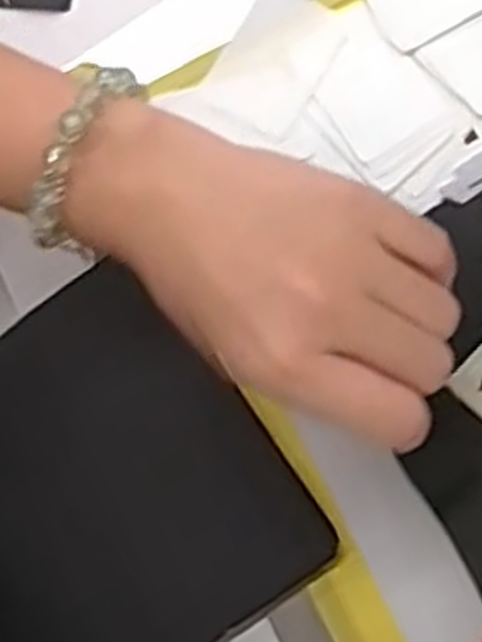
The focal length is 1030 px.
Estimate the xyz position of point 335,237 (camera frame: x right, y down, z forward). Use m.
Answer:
(0.029, -0.026, 0.313)

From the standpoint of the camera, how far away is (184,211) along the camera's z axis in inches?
12.64

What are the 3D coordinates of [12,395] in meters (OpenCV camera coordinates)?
(-0.086, 0.027, 0.409)

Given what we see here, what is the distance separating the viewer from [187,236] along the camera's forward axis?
31.9 cm

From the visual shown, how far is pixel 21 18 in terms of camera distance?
436mm

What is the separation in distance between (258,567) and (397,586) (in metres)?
0.06

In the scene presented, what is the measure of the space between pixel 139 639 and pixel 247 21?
0.795ft

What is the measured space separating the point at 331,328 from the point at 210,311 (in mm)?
38

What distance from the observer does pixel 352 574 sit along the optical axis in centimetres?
40.3

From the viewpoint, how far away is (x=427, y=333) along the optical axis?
316 millimetres

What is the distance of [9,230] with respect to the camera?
1.383 ft

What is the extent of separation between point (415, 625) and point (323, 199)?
0.18 meters

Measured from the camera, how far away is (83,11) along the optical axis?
43.6 centimetres

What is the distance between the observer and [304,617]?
15.98 inches

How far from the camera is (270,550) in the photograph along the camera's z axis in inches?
15.61

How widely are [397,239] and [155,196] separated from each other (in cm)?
7.7

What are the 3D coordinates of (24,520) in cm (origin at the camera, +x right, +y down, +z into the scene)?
(-7.7, 7.1, 39.5)

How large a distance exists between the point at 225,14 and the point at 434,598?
248 millimetres
